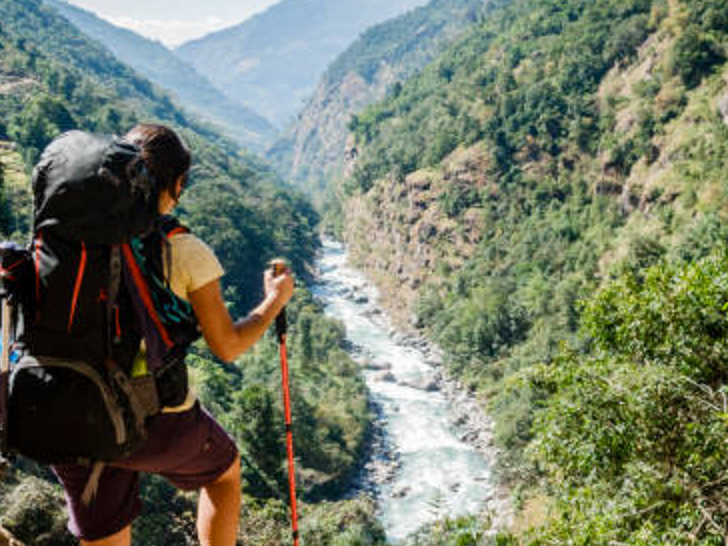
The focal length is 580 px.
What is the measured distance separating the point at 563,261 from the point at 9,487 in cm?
5147

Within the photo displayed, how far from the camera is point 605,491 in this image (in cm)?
579

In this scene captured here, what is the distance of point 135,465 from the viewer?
6.73ft

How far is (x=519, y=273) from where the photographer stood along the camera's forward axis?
6143 cm

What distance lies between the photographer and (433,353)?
5814 centimetres

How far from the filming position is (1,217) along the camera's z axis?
3175 centimetres

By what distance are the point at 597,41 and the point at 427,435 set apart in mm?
60527

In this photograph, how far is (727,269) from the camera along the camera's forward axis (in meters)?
6.19

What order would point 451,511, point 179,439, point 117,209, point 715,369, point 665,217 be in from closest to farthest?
point 117,209
point 179,439
point 715,369
point 451,511
point 665,217

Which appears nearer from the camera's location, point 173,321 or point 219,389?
point 173,321

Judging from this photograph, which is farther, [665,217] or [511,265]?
[511,265]

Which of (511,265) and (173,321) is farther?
(511,265)

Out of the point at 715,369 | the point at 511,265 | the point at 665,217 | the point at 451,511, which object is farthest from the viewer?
the point at 511,265

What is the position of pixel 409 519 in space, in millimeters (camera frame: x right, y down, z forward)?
(2551, 13832, 31295)

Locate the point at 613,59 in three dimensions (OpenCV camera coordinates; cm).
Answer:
(3165, -2672, 7469)

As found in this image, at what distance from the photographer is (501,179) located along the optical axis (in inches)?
2956

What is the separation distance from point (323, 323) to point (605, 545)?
176 feet

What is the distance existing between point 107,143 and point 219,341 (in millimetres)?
723

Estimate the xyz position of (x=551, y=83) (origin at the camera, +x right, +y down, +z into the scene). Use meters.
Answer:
(24.85, -24.69, 78.15)

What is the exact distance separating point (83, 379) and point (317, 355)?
51923 mm

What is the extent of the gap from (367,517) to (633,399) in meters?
24.9

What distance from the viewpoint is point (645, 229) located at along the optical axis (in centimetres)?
5000

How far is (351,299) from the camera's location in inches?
3053
